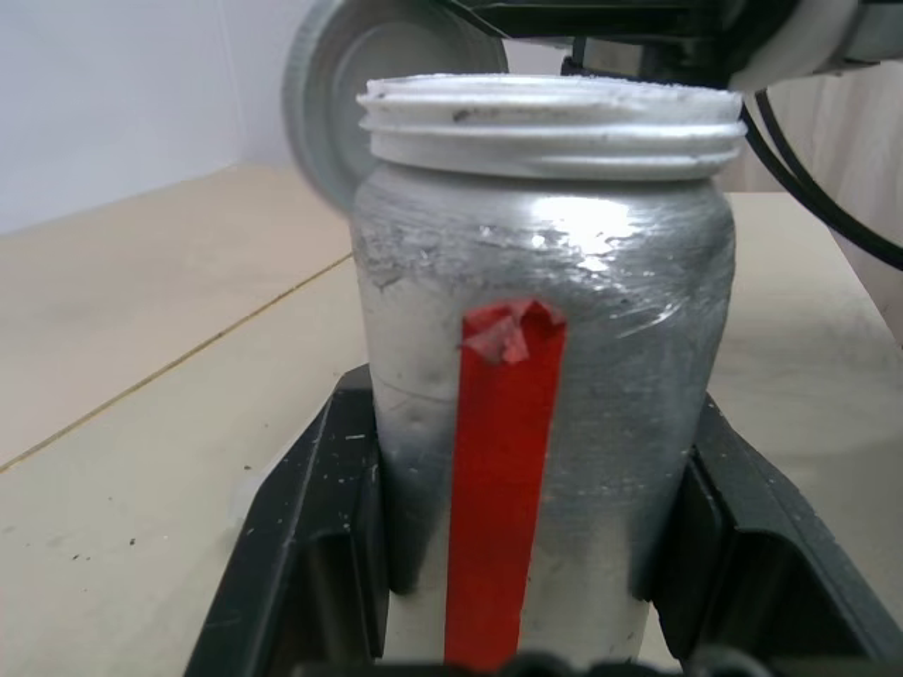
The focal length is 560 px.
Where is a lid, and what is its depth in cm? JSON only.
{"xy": [500, 126], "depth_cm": 5.3}
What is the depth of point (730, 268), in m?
0.062
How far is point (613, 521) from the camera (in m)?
0.063
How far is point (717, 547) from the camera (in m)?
0.061
